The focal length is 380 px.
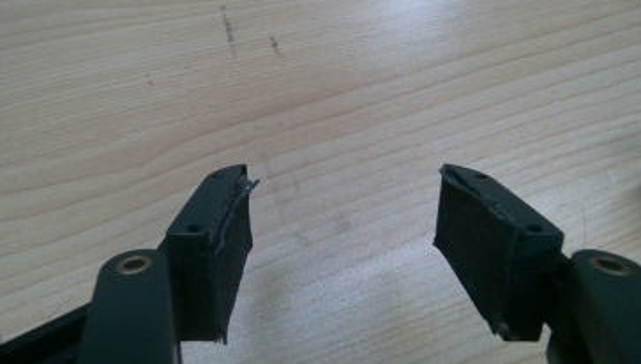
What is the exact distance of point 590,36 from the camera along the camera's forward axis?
0.20 metres

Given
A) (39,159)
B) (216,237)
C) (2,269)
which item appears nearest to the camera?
(216,237)

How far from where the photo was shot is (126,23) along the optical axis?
19.6 centimetres

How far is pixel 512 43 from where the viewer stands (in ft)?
0.64

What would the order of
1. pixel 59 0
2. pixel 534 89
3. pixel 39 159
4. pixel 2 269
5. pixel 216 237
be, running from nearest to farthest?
pixel 216 237
pixel 2 269
pixel 39 159
pixel 534 89
pixel 59 0

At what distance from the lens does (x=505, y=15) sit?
20.4 cm

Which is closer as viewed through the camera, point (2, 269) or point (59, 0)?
point (2, 269)

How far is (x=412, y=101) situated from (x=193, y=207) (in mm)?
126

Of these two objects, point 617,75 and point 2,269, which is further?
point 617,75

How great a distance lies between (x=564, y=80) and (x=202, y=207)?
18.2cm

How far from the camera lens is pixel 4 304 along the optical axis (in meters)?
0.13

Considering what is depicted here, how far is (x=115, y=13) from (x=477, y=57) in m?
0.19

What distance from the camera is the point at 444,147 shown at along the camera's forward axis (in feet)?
0.54

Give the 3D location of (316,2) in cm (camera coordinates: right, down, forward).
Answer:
(-0.2, -9.8, 20.6)

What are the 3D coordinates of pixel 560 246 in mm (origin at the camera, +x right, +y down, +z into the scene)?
(44, 12, 73)

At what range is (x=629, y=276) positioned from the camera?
66mm

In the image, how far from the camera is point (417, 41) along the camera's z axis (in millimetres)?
193

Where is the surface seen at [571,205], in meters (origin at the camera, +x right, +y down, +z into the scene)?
(0.097, 0.009, 0.153)

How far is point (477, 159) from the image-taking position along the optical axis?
162mm

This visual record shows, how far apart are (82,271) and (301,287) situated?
0.08 meters

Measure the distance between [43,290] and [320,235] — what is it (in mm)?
102

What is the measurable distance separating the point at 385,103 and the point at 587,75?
0.324 ft

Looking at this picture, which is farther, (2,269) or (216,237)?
(2,269)
